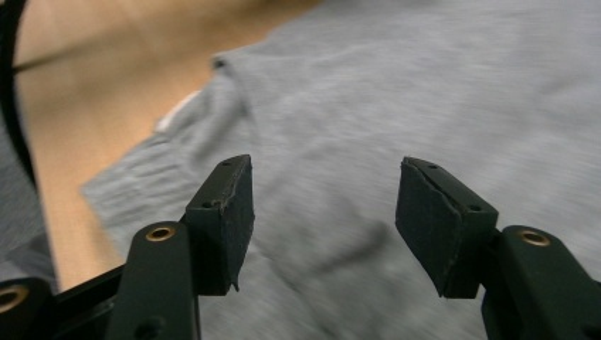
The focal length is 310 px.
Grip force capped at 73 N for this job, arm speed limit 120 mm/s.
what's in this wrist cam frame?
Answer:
A black two-finger gripper is over a grey cloth spread on a light wood-coloured surface.
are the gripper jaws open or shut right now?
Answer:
Open
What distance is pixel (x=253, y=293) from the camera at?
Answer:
Its depth is about 126 mm.
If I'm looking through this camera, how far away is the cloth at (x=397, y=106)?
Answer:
Close to 176 mm.
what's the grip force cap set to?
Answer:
73 N
